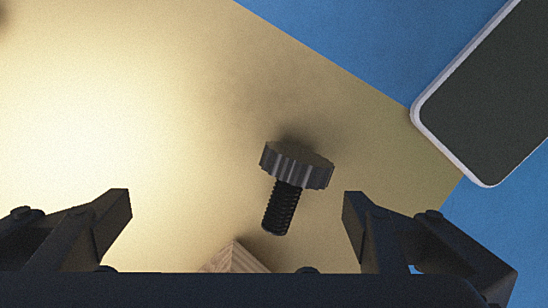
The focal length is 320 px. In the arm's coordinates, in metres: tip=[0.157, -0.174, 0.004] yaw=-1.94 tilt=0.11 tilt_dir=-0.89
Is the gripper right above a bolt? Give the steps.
Bolt: pixel (294, 172)
Spot straight below the gripper: (242, 148)
Offset right in the image ≈ 0.025 m
Offset up in the image ≈ -0.003 m
Image right, in the arm's axes = (cos(yaw), sin(yaw)) = (cos(-1.94), sin(-1.94)) = (-0.361, -0.933)
Image up, in the arm's axes = (-sin(yaw), cos(yaw)) = (0.933, -0.361)
Move = offset right * image right + offset up * image up = 0.025 * (-0.361, -0.933) + (-0.003) * (0.933, -0.361) = (-0.012, -0.022) m
New position = tip + move = (0.157, -0.174) + (-0.012, -0.022) = (0.145, -0.196) m
Distance to move = sqrt((-0.012)^2 + (-0.022)^2) = 0.025 m
Lined up (within 0.02 m)? 0.025 >= 0.02, so no
